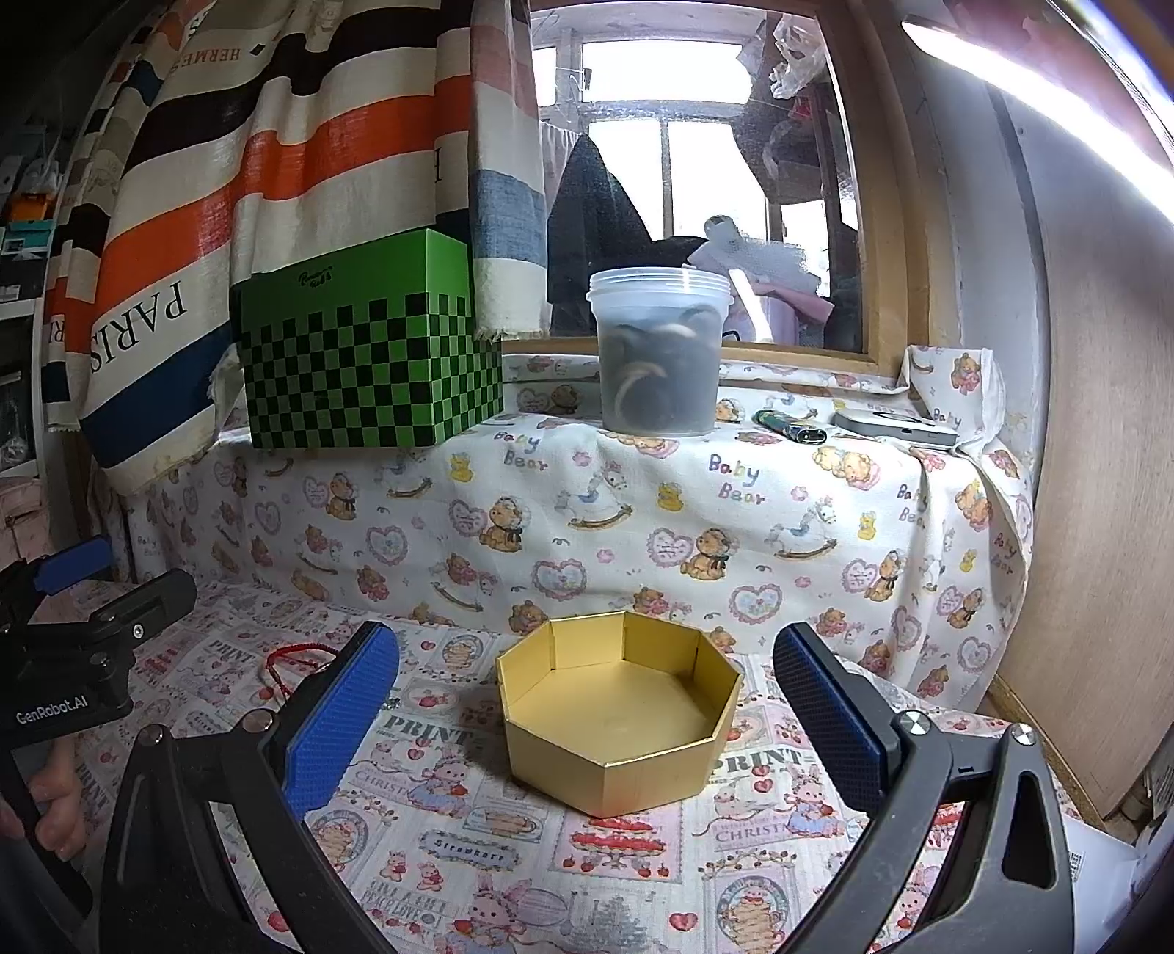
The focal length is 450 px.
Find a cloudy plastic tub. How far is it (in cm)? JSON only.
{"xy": [658, 319], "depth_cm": 25.1}
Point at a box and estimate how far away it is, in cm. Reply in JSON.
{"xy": [617, 707], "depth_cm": 23.7}
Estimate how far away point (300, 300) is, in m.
0.235
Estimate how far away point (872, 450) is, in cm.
24.0
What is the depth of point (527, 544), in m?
0.287
